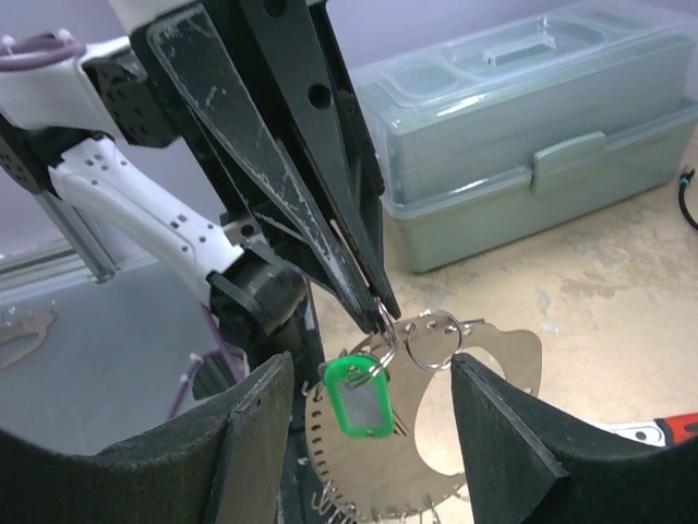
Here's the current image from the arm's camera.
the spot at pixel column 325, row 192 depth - 16.6cm
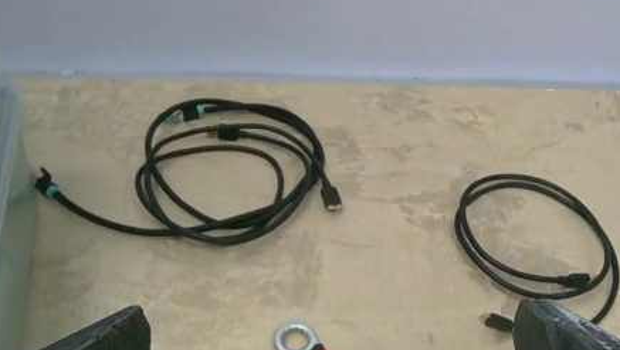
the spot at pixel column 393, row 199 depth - 57.7cm
